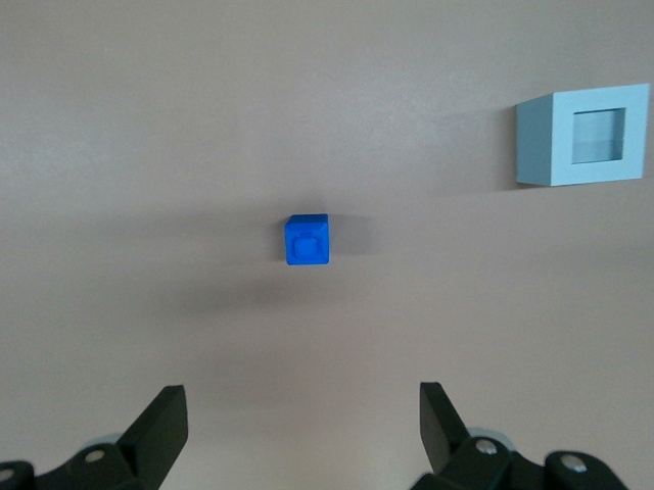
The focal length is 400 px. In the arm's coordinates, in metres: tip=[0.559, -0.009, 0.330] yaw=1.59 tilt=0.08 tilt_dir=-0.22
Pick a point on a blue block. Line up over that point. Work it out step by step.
Blue block: pixel (579, 137)
Going straight down, the gripper lands at: (328, 242)
Gap right in the picture ≈ 0.258 m
Gap up in the picture ≈ 0.105 m
Picture right, in the arm's axes = (cos(yaw), sin(yaw)) = (cos(1.59), sin(1.59)) = (-0.019, 1.000)
Picture up, in the arm's axes = (-sin(yaw), cos(yaw)) = (-1.000, -0.019)
Move = gap right × picture right + gap up × picture up = 0.258 × (-0.019, 1.000) + 0.105 × (-1.000, -0.019) = (-0.110, 0.256) m
New position = tip + move = (0.559, -0.009) + (-0.110, 0.256) = (0.449, 0.247) m
Distance to move = √((-0.110)² + 0.256²) = 0.279 m
Already lined up (within 0.02 m)? 0.279 ≥ 0.02, so no
